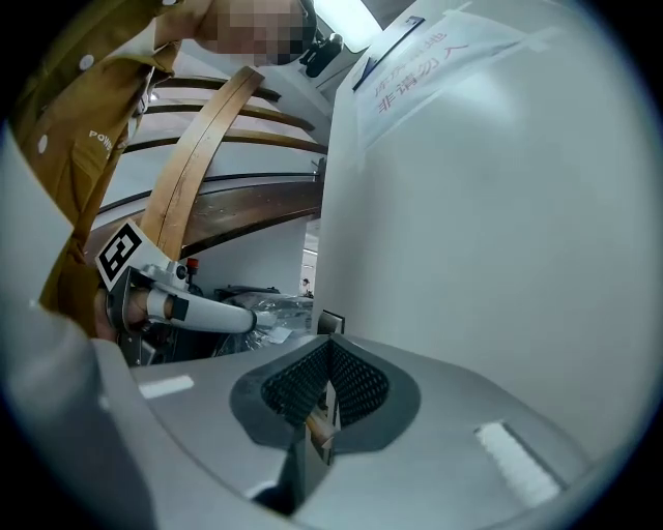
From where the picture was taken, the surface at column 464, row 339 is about 0.087 meters away.
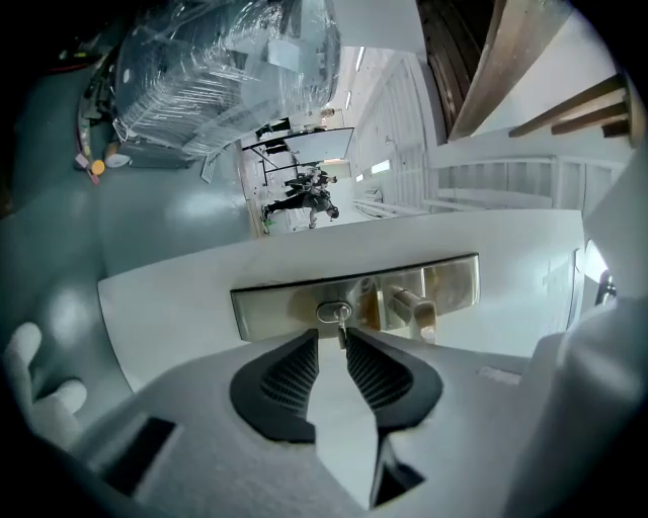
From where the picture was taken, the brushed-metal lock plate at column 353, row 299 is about 0.154 meters away.
